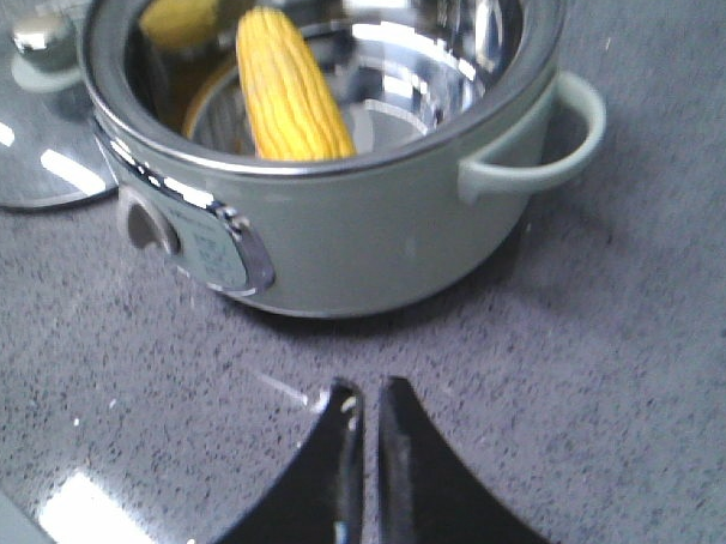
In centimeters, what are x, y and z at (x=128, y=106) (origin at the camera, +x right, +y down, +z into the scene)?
(-10.2, -7.3, 25.7)

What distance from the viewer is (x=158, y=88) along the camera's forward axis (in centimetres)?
33.1

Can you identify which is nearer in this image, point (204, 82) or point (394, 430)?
point (394, 430)

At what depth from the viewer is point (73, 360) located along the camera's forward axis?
1.100 feet

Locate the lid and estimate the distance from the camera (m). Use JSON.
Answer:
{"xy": [30, 122], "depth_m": 0.445}

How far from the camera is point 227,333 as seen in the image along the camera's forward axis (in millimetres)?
339

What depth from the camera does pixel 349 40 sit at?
0.391 metres

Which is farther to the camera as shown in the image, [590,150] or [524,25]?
[524,25]

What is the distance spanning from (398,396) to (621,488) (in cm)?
22.5

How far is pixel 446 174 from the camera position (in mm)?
235

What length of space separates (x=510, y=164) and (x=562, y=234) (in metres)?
0.133

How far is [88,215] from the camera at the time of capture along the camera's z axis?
39.5 centimetres

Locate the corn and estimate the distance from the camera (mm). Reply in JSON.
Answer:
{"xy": [285, 90], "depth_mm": 295}

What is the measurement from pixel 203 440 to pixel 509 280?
193 millimetres

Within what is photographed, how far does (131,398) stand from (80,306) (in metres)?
0.073

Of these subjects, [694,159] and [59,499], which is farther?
[694,159]

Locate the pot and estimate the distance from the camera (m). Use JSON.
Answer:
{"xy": [371, 229], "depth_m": 0.247}

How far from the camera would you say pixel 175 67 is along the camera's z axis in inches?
13.67

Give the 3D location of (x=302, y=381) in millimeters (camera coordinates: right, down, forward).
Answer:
(-33, 60, 322)

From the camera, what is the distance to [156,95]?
0.326 metres
